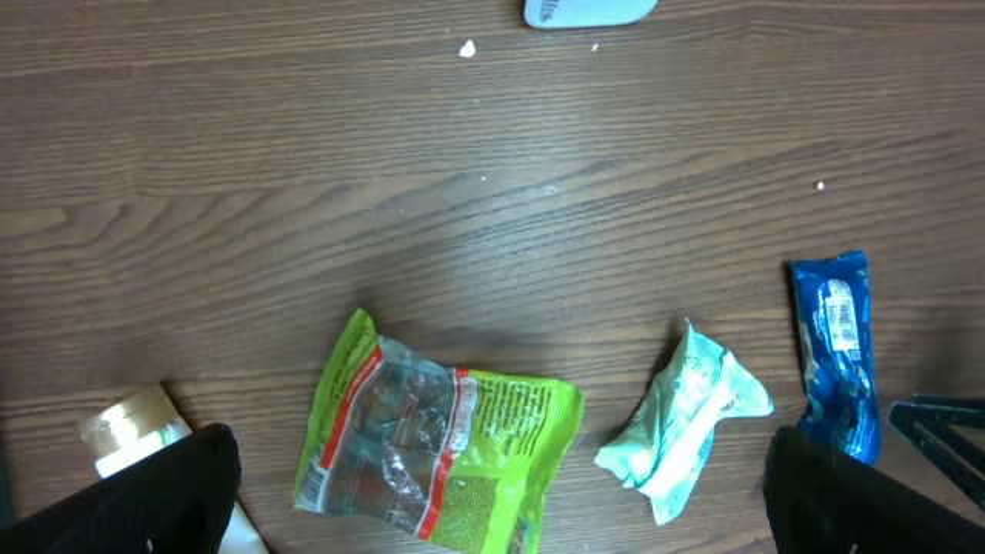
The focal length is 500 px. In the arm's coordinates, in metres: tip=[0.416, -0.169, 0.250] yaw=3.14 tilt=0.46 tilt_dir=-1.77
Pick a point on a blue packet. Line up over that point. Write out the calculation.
Blue packet: at (839, 422)
Where the gripper would land: (457, 323)
Offset right in the image: about 0.262 m
Offset up in the image: about -0.066 m
Image right, in the arm's axes = (cos(yaw), sin(yaw)) = (cos(3.14), sin(3.14)) = (-1.000, 0.002)
Image up, in the arm's axes = (-sin(yaw), cos(yaw)) = (-0.002, -1.000)
Move = offset right * image right + offset up * image up = 0.262 * (-1.000, 0.002) + (-0.066) * (-0.002, -1.000) = (-0.262, 0.067) m
Target = tip + move = (0.416, -0.169) + (-0.262, 0.067) = (0.154, -0.102) m
Length of the move = sqrt((-0.262)^2 + 0.067^2) = 0.270 m
Lined up already (within 0.02 m)? 0.270 >= 0.02, so no
